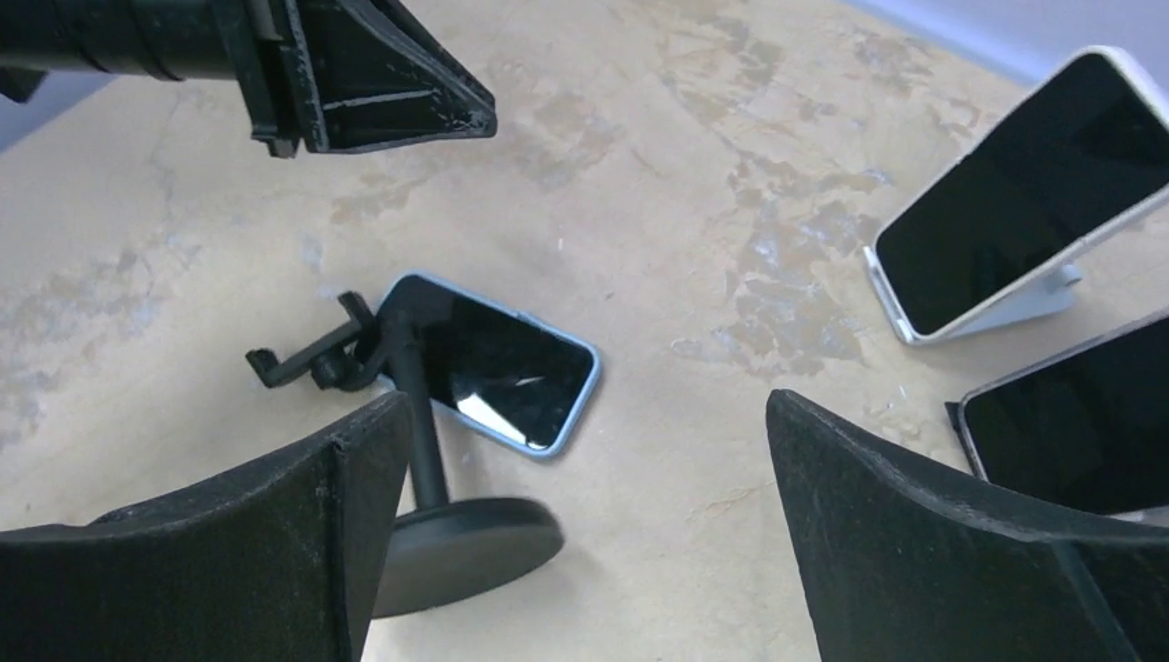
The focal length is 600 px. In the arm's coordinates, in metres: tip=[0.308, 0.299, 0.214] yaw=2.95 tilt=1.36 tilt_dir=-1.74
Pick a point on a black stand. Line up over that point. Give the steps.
Black stand: at (469, 545)
Spot straight below the gripper: (624, 531)
Error right in the image ~ -0.060 m
Error up in the image ~ -0.019 m
Image right, in the arm's axes = (cos(yaw), sin(yaw)) = (cos(2.95), sin(2.95)) = (-0.982, 0.190)
Image up, in the arm's axes = (-sin(yaw), cos(yaw)) = (-0.190, -0.982)
Move = error right * image right + error up * image up = -0.060 * (-0.982, 0.190) + (-0.019) * (-0.190, -0.982) = (0.063, 0.007) m
Target = tip + move = (0.308, 0.299) + (0.063, 0.007) = (0.371, 0.306) m
Length of the move = sqrt(0.063**2 + 0.007**2) = 0.063 m
Lined up before the move (within 0.02 m)? 0.063 >= 0.02, so no
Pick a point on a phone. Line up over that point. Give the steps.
Phone: at (1060, 178)
Spot straight below the gripper: (624, 531)
Error right in the image ~ 0.203 m
Error up in the image ~ 0.130 m
Image right, in the arm's axes = (cos(yaw), sin(yaw)) = (cos(2.95), sin(2.95)) = (-0.982, 0.190)
Image up, in the arm's axes = (-sin(yaw), cos(yaw)) = (-0.190, -0.982)
Move = error right * image right + error up * image up = 0.203 * (-0.982, 0.190) + 0.130 * (-0.190, -0.982) = (-0.224, -0.089) m
Target = tip + move = (0.308, 0.299) + (-0.224, -0.089) = (0.084, 0.210) m
Length of the move = sqrt((-0.224)**2 + (-0.089)**2) = 0.241 m
Lined up before the move (within 0.02 m)? 0.241 >= 0.02, so no
